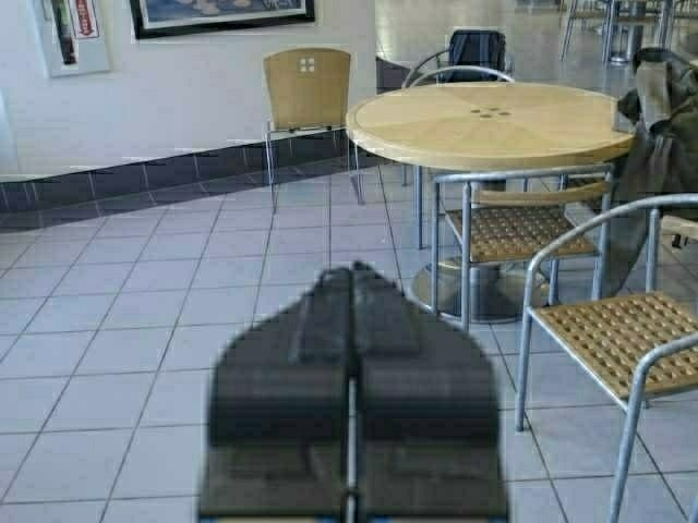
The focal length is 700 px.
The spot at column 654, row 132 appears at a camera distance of 1.905m.
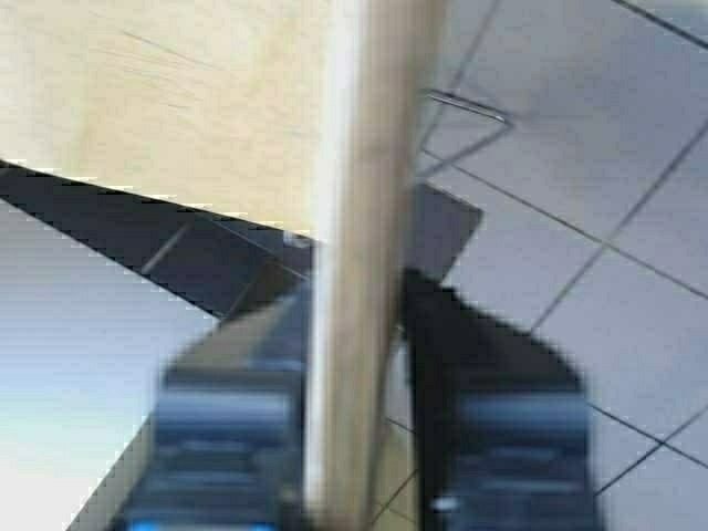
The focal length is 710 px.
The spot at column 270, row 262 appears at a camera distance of 1.158m.
